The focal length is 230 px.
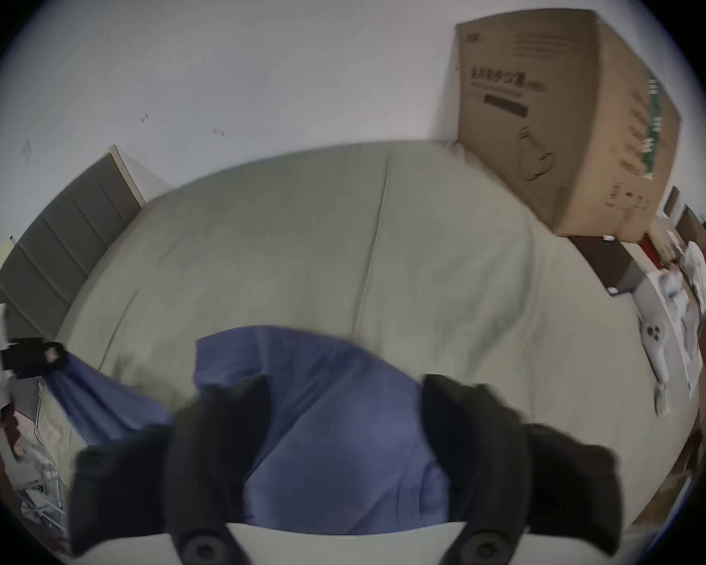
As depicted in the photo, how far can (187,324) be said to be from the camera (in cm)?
28.8

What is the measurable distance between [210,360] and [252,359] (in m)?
0.065

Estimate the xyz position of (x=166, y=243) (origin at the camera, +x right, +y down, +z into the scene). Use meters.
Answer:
(-0.476, -0.099, 0.450)

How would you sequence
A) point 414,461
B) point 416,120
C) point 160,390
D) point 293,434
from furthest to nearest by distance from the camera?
point 416,120
point 160,390
point 293,434
point 414,461

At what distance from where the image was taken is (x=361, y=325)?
26.7cm

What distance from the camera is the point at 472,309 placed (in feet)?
0.865

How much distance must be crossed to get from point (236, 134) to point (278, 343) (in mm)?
852

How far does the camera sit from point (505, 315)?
0.251 meters

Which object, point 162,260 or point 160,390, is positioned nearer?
point 160,390

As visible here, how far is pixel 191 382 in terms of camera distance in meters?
0.229

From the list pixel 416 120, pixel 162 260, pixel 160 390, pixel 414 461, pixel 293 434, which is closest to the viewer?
pixel 414 461

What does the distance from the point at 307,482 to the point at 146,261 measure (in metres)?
0.596

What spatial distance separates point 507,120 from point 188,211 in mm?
928

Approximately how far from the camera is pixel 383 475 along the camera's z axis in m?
0.158

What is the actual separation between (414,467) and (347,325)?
0.565 feet

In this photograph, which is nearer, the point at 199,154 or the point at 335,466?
the point at 335,466

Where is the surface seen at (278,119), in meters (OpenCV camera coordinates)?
(-0.265, -0.594, 0.667)

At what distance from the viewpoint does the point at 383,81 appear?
0.579 metres

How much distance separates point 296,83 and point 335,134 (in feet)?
0.800

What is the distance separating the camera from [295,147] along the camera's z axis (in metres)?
0.758

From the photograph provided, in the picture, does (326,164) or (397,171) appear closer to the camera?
(397,171)

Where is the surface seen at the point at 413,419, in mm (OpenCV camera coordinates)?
(59, 131, 190)

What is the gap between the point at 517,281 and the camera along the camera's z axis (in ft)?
0.924
